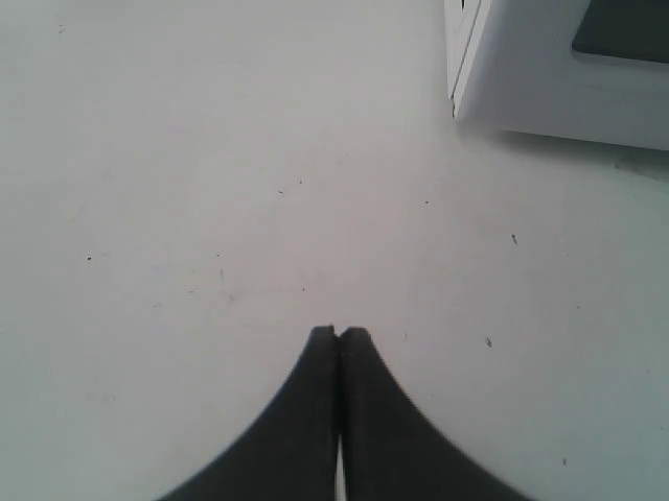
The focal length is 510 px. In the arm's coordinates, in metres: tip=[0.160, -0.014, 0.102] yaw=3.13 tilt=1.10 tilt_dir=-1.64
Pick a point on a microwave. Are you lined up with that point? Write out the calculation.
Microwave: pixel (544, 85)
Spot straight below the gripper: below the image
Gap right in the image ≈ 0.129 m
Gap up in the image ≈ 0.211 m
Image right, in the arm's axes = (cos(yaw), sin(yaw)) = (cos(3.13), sin(3.13)) = (-1.000, 0.012)
Image up, in the arm's axes = (-sin(yaw), cos(yaw)) = (-0.012, -1.000)
Move = gap right · image right + gap up · image up = 0.129 · (-1.000, 0.012) + 0.211 · (-0.012, -1.000) = (-0.132, -0.209) m
Target = tip + move = (0.160, -0.014) + (-0.132, -0.209) = (0.028, -0.223) m
Length of the move = √((-0.132)² + (-0.209)²) = 0.247 m
Lined up (within 0.02 m)? 0.247 ≥ 0.02, so no
